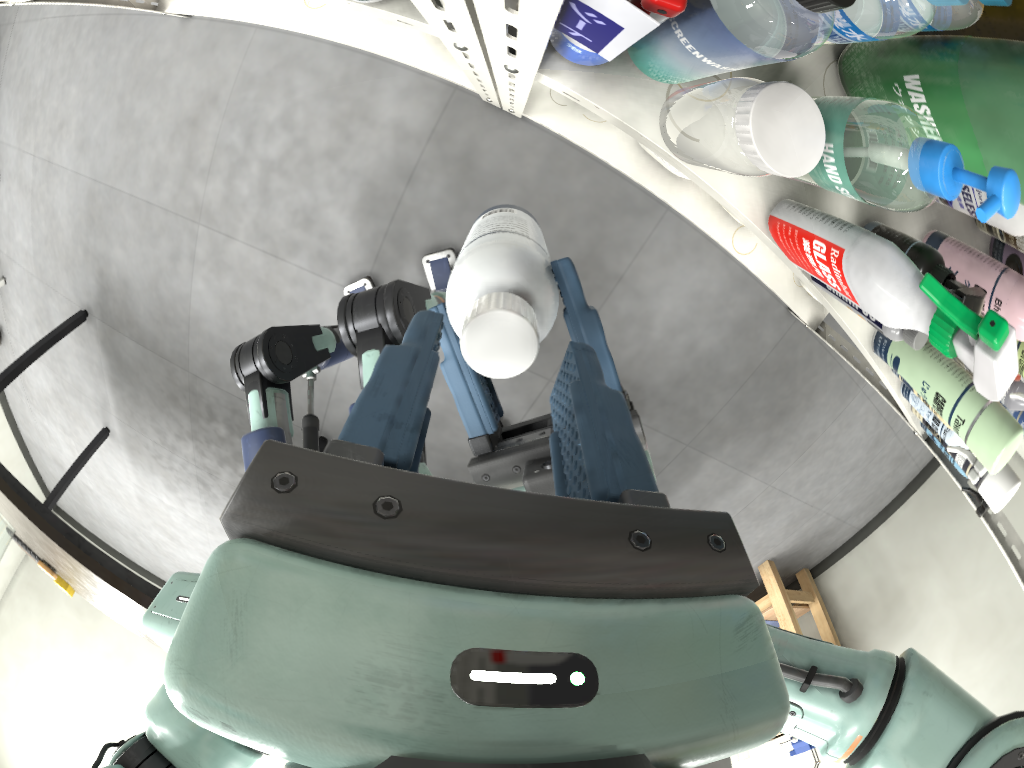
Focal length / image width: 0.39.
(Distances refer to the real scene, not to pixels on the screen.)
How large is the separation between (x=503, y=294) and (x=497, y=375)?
0.03 m

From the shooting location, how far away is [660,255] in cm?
81.6

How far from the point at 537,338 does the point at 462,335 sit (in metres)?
0.03

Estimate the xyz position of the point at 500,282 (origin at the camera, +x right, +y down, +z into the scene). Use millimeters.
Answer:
(-5, -44, 170)

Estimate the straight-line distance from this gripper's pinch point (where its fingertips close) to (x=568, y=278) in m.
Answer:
0.06

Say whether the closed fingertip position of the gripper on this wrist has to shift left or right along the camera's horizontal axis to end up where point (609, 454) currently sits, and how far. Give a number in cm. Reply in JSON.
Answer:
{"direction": "right", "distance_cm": 2.9}

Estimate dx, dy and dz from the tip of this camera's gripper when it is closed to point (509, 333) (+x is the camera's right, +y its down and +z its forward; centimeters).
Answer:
(0.4, -1.0, 0.3)

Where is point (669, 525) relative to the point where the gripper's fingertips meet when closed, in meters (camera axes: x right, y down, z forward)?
(0.034, 0.037, -0.084)

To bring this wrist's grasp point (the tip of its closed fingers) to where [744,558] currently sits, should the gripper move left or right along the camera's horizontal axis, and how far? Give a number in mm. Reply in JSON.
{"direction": "right", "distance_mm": 50}

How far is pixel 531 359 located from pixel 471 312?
31 millimetres

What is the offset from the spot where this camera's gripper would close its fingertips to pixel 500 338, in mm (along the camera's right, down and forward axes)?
(0, -8, 4)

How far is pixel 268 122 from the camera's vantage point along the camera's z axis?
24.62 inches

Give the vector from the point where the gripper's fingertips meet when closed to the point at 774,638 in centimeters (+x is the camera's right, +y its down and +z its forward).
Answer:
(15.1, 15.2, 0.5)

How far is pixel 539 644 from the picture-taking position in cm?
4.5

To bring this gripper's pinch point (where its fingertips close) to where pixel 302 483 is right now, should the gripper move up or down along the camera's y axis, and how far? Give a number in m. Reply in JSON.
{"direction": "down", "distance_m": 0.026}

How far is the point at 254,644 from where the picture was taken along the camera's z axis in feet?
0.11

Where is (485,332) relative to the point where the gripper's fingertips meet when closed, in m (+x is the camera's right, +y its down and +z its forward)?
(-0.006, -0.010, 0.002)

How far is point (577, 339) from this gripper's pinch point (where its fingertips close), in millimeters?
59

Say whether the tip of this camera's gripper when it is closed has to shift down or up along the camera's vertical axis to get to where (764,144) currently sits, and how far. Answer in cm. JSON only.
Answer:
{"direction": "up", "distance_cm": 11.0}

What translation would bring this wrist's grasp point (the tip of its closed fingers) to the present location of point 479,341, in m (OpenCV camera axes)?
(-0.008, -0.007, 0.005)
